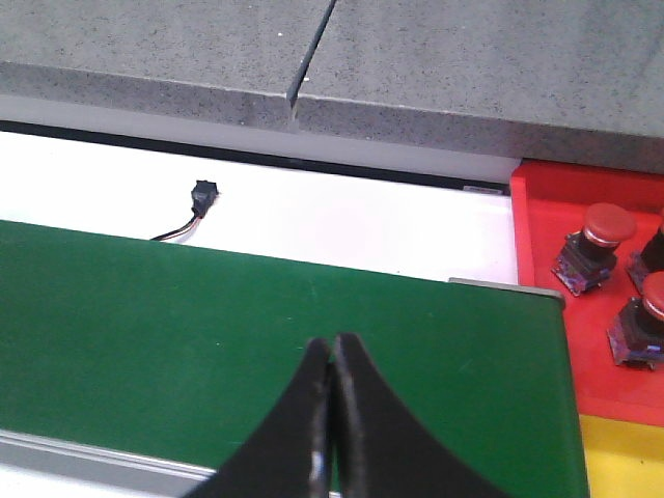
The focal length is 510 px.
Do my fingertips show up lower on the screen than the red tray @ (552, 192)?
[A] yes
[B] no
A
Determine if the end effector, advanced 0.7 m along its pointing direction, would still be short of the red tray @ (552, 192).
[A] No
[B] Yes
A
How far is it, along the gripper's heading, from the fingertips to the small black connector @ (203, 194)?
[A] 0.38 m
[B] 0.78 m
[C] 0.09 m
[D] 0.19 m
A
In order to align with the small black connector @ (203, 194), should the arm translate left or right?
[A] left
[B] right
A
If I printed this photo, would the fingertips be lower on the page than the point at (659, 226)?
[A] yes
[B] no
A
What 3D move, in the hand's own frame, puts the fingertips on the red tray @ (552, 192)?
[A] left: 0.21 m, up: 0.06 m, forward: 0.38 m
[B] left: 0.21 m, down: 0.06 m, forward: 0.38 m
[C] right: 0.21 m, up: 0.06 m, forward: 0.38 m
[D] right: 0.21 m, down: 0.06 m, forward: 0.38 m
D
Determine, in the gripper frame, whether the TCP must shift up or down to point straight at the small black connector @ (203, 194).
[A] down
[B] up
A
